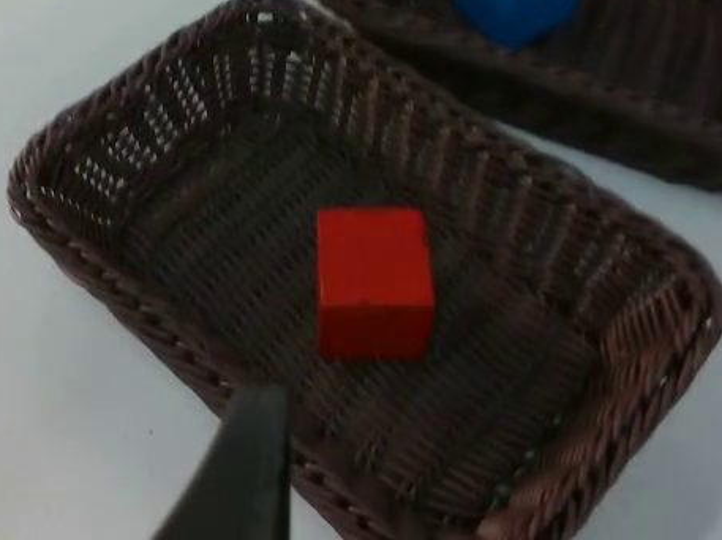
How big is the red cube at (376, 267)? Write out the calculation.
True size ≈ 6.9 cm
Opposite edges: (376, 209), (376, 359)
Size in pixels = 359 - 209 = 150 px
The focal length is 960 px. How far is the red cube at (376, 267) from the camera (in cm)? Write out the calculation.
Depth = focal length × true size / size in pixels = 960 × 6.9 / 150 = 44.2 cm
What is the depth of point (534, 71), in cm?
47.0
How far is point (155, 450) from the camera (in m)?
0.44
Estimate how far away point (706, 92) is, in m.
0.53
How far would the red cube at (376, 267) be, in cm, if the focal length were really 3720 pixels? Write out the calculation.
Depth = focal length × true size / size in pixels = 3720 × 6.9 / 150 = 171.1 cm
